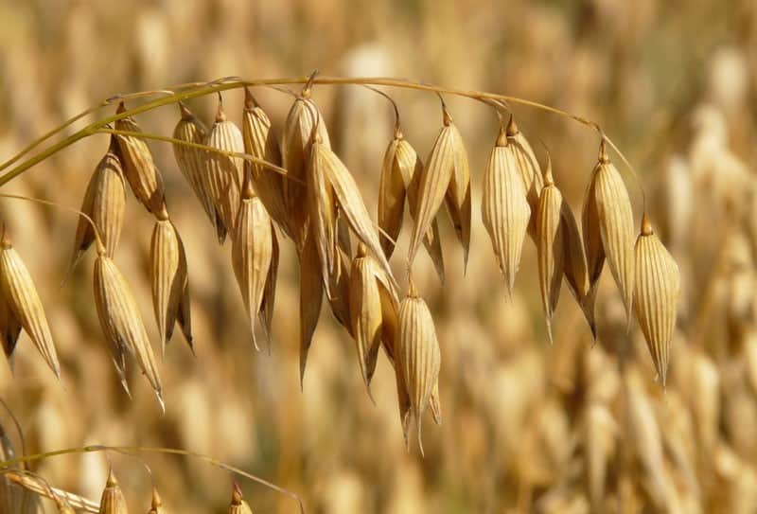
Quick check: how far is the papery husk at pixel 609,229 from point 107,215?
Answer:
64mm
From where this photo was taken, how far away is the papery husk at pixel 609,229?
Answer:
222mm
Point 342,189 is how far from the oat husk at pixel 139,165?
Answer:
27mm
